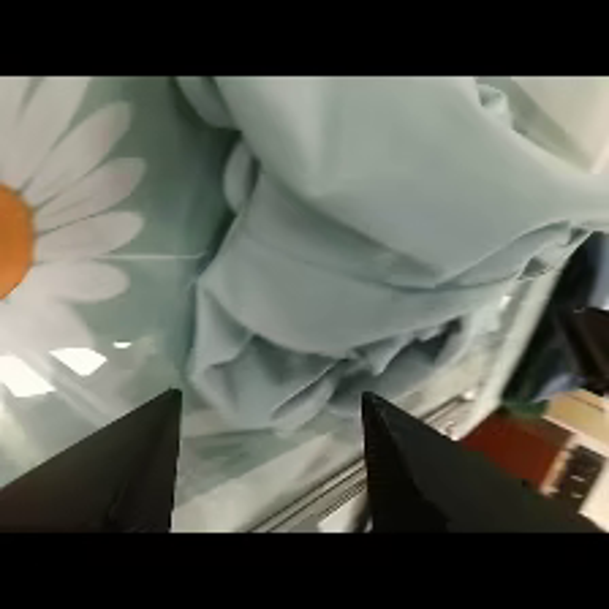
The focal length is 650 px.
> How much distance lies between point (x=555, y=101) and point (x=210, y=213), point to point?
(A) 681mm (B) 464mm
B
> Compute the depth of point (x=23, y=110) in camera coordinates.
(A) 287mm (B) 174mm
B
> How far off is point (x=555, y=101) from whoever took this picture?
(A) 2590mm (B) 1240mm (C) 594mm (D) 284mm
C
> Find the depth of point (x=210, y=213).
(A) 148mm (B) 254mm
B
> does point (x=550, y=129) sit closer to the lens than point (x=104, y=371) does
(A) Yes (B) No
B
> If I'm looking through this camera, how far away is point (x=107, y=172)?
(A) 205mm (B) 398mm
A
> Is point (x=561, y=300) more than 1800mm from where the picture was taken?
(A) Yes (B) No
B
